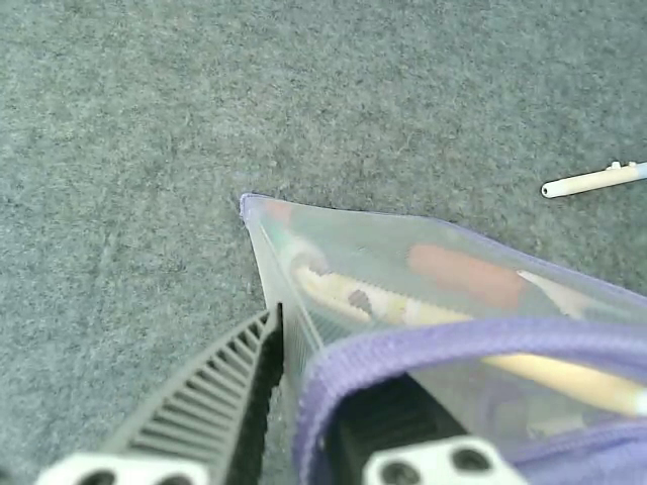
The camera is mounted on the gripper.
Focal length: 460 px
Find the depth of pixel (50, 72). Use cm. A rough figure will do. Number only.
28
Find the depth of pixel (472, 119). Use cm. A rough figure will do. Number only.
34
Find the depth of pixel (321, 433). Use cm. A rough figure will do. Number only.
9
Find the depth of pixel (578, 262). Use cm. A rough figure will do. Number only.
32
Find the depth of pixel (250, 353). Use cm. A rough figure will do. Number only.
11
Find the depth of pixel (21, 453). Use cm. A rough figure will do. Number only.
23
